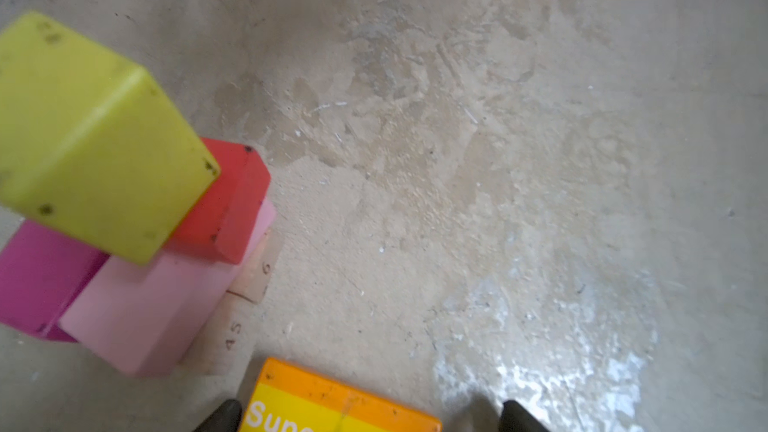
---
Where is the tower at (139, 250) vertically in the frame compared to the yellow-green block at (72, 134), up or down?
Down.

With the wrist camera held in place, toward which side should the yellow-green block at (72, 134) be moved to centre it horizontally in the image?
Right.

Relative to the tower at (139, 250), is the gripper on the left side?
No.

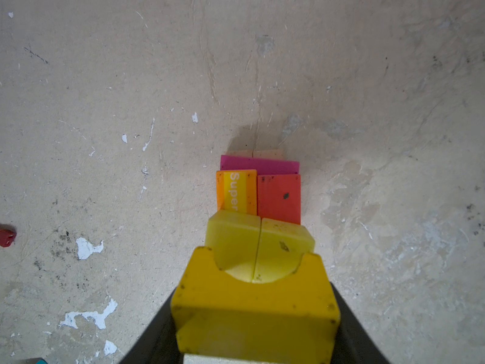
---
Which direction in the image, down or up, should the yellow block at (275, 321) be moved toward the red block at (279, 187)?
Up.

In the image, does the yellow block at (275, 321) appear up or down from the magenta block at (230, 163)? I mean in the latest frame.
Down.

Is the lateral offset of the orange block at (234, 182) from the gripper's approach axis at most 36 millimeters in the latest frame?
Yes.

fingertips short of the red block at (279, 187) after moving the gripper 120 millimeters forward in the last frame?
No.

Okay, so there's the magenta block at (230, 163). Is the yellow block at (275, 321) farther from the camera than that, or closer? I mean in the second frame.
Closer.

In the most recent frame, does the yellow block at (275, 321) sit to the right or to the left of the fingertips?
Right.

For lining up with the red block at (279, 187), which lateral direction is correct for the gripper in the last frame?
Right.

